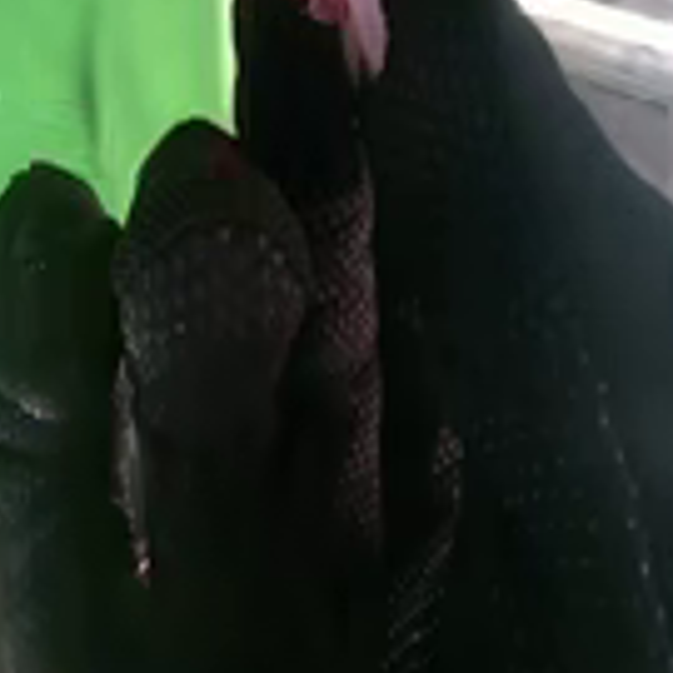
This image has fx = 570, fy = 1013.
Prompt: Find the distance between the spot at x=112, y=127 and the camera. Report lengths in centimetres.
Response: about 121 centimetres

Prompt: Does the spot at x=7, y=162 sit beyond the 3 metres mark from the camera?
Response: nope

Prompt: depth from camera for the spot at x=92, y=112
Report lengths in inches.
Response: about 46 inches

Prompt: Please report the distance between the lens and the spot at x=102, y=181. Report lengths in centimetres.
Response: about 122 centimetres

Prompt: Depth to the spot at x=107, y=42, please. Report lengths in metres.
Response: about 1.15 metres

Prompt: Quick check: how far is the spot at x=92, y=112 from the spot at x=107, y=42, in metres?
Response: about 0.09 metres

